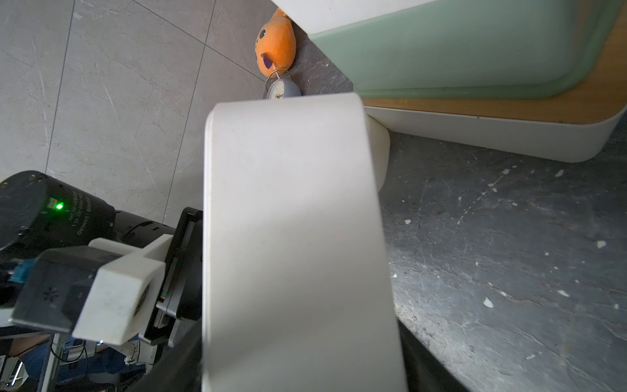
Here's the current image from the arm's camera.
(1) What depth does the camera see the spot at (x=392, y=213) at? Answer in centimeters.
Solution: 31.7 centimeters.
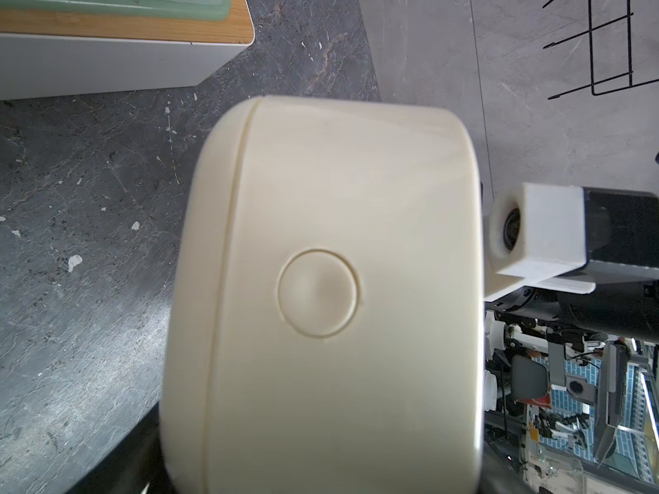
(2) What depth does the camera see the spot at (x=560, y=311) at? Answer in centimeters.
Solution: 20.7 centimeters.
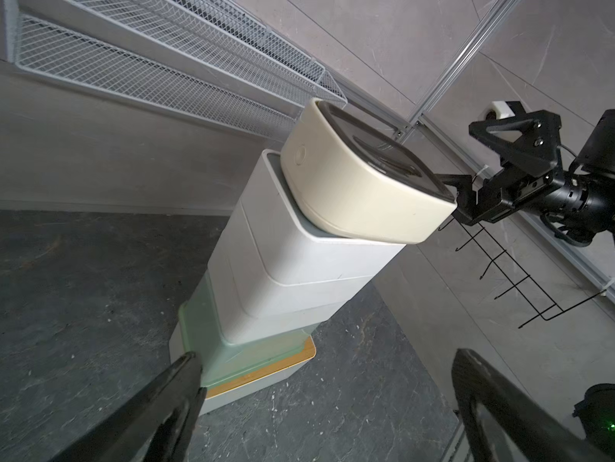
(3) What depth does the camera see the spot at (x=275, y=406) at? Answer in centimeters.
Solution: 47.9 centimeters.
